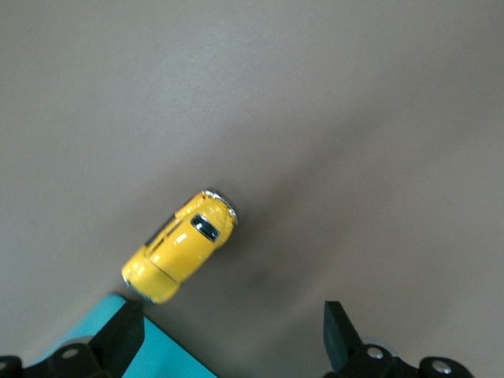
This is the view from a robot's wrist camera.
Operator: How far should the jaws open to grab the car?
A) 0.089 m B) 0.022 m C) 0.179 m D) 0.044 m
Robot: D)
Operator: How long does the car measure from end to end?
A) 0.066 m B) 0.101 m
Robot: B)
